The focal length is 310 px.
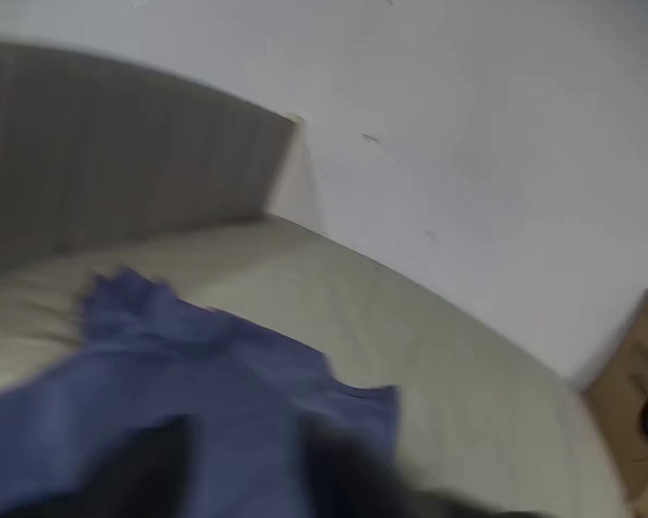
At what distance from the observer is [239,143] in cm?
75.1

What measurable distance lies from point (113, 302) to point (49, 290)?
0.352ft

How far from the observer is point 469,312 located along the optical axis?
41.81 inches

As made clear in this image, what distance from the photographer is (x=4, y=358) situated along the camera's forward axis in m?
0.195

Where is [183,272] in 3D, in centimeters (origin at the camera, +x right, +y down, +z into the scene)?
(-24.8, 2.2, 51.9)

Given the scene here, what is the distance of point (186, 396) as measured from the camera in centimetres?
28.1

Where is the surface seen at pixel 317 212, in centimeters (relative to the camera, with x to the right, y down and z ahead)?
(-2.0, -17.1, 116.0)

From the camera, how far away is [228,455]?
0.787 ft

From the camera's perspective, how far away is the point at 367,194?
1098mm

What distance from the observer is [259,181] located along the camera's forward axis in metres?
0.933

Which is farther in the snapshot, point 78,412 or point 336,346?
point 336,346

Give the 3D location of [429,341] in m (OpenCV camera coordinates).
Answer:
(0.242, 0.175, 0.673)

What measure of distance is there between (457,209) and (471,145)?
0.721ft

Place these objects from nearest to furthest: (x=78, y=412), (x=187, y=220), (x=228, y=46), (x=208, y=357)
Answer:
(x=78, y=412)
(x=208, y=357)
(x=187, y=220)
(x=228, y=46)

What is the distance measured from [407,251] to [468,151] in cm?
40.3

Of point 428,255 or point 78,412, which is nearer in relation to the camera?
point 78,412

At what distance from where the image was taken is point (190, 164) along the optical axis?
61.1cm

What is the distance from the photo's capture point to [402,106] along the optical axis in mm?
998

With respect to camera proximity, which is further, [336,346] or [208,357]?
[336,346]

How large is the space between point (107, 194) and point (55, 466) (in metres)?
0.439

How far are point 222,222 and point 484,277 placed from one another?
87.6 centimetres

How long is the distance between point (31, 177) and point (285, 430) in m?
0.466

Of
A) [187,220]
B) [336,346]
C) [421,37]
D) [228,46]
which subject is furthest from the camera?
[228,46]
